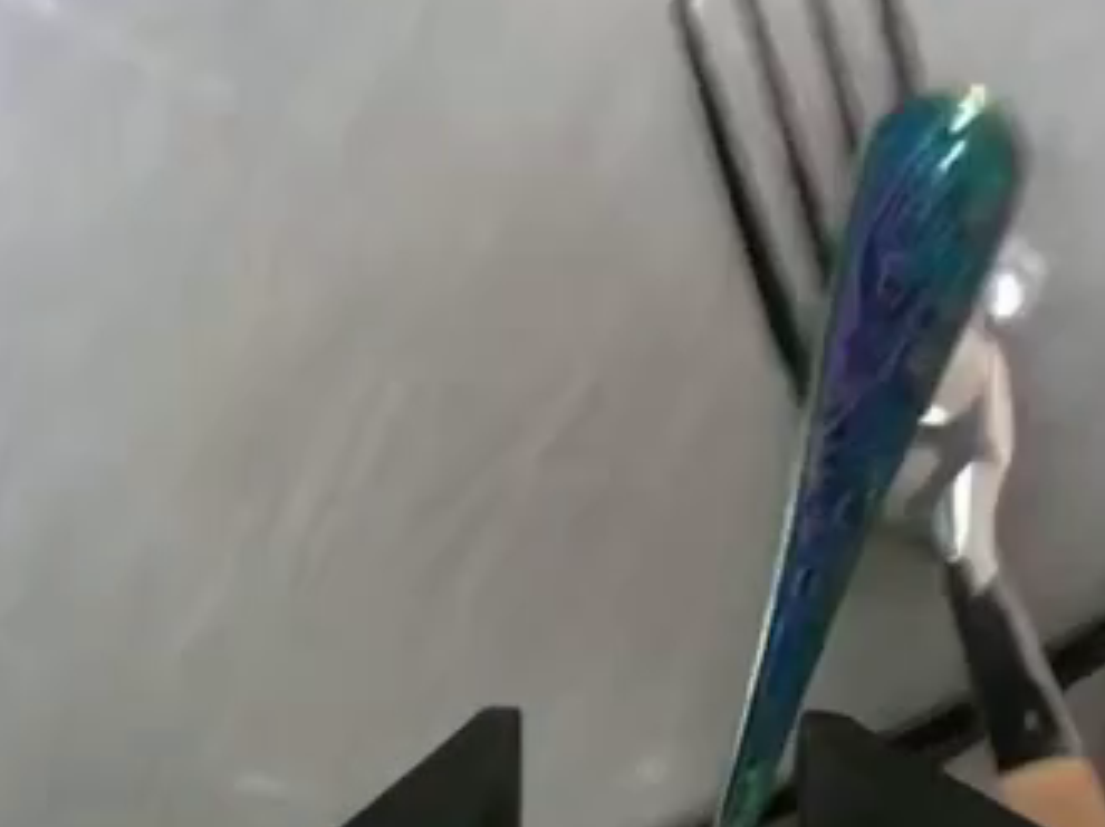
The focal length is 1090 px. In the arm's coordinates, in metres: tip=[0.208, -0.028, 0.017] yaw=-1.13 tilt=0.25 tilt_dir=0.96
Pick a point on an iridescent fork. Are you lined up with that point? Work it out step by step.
Iridescent fork: pixel (845, 527)
Going straight down, the gripper lands at: (674, 688)
Gap right in the picture: about 0.020 m
Gap up in the picture: about 0.021 m
Picture right, in the arm's axes = (cos(yaw), sin(yaw)) = (cos(-1.13), sin(-1.13)) = (0.427, -0.904)
Picture up, in the arm's axes = (-sin(yaw), cos(yaw)) = (0.904, 0.427)
Move = gap right * picture right + gap up * picture up = 0.020 * (0.427, -0.904) + 0.021 * (0.904, 0.427) = (0.028, -0.009) m
Target = tip + move = (0.208, -0.028) + (0.028, -0.009) = (0.236, -0.037) m
Distance to move = sqrt(0.028^2 + (-0.009)^2) = 0.029 m
Lined up (within 0.02 m)? 0.029 >= 0.02, so no
